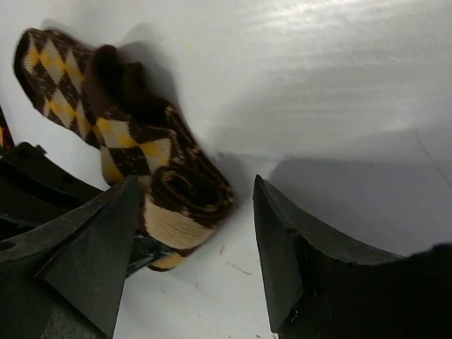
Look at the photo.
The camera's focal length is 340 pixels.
- Does the tan argyle sock near (x=94, y=95) lie left or right of the jaws?
- Left for the tan argyle sock near (x=94, y=95).
- How far away along the pointing direction is the tan argyle sock near (x=94, y=95) from the gripper fingertips?
- Roughly 5.5 cm ahead of the tips.
